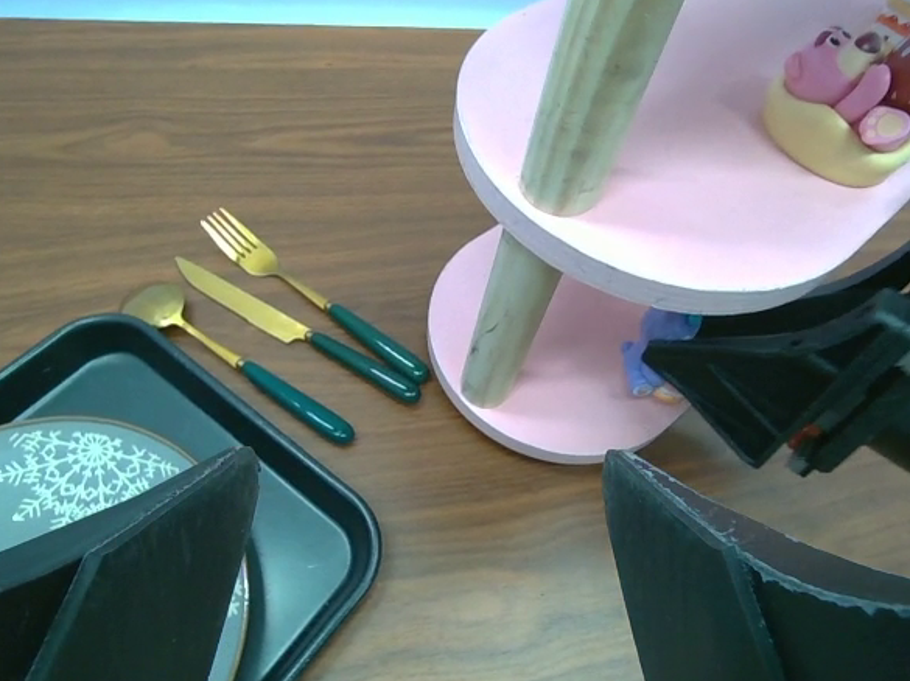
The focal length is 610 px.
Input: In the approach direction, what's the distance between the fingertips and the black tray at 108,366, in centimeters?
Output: 16.6 cm more.
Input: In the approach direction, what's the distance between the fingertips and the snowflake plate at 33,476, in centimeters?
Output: 9.0 cm more.
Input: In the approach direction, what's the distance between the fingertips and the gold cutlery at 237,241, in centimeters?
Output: 26.6 cm more.
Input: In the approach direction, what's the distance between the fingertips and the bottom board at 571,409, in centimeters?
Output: 14.1 cm more.
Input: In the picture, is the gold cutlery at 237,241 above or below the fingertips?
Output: In the picture, the gold cutlery at 237,241 is above the fingertips.
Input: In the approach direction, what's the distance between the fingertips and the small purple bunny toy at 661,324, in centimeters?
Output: 14.8 cm more.
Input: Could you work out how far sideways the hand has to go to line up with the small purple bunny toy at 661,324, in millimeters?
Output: For the small purple bunny toy at 661,324: 115 mm to the right.
